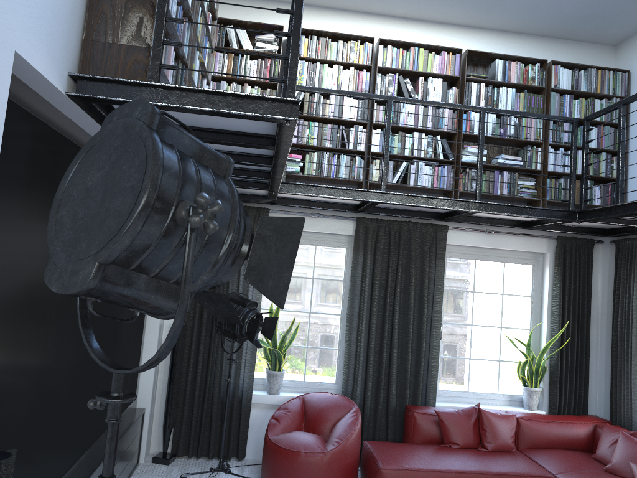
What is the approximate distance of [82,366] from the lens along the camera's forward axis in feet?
10.5

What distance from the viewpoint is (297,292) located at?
5556 millimetres

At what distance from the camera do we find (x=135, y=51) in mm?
2363

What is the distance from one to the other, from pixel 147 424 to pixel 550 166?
4559mm

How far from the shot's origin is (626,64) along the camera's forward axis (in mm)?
5822

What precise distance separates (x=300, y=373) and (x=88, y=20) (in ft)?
13.2

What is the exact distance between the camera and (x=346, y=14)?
573 cm

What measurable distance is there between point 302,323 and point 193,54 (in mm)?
2952

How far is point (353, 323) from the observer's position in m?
5.36

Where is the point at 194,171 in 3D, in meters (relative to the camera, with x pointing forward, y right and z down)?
(1.03, -0.23, -0.08)

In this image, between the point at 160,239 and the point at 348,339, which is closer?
the point at 160,239

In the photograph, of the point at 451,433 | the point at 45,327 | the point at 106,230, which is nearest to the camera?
the point at 106,230

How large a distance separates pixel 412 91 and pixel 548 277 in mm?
2381

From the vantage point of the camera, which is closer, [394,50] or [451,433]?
[451,433]

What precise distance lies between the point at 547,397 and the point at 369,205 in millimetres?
2761

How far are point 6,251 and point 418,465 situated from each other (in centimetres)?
354

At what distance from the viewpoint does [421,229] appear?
5508 millimetres

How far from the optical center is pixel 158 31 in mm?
2313

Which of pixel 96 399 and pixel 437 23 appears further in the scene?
pixel 437 23

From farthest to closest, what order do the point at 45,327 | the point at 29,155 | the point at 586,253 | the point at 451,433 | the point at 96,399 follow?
the point at 586,253 → the point at 451,433 → the point at 45,327 → the point at 29,155 → the point at 96,399

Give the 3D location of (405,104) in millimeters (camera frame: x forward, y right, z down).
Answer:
(5435, 862, -1104)

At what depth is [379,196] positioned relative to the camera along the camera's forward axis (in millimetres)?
4644

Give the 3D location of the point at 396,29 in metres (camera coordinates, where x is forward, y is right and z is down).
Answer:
(5.77, 0.82, -1.96)
